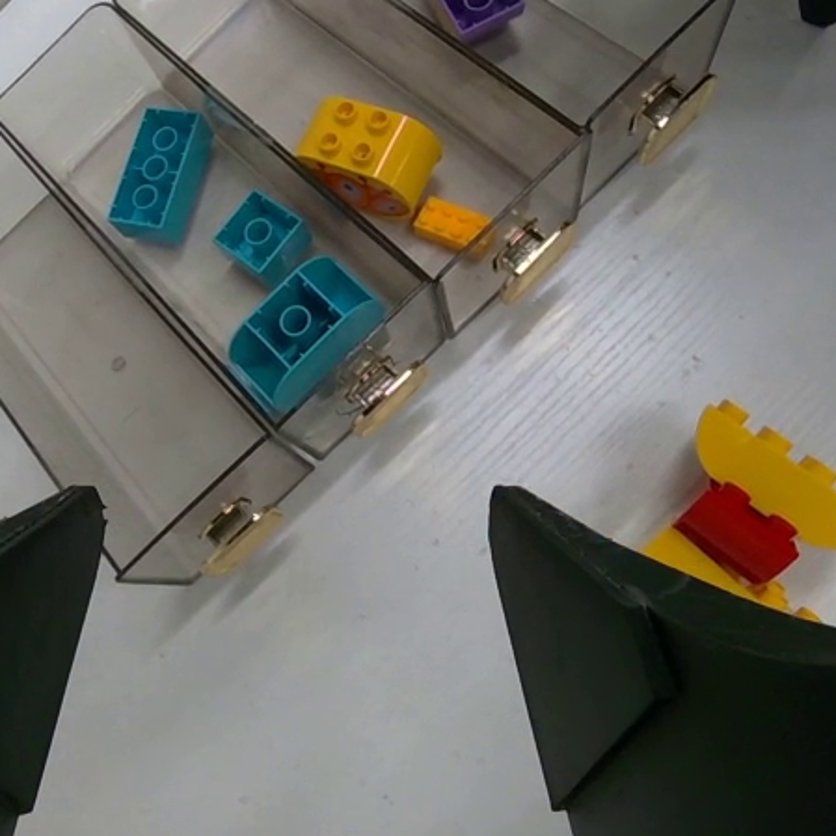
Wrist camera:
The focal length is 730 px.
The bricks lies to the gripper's left.
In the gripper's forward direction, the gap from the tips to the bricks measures 23.5 centimetres.
